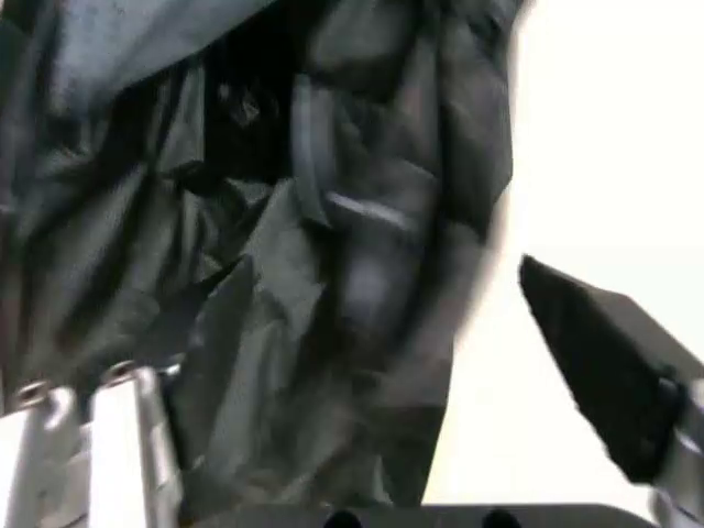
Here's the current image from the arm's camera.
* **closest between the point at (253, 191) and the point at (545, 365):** the point at (253, 191)
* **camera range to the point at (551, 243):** 253 millimeters
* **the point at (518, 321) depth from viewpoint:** 265 millimeters
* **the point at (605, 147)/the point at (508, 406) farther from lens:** the point at (508, 406)
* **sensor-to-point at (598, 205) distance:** 246 millimeters
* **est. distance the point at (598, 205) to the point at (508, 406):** 128 millimeters
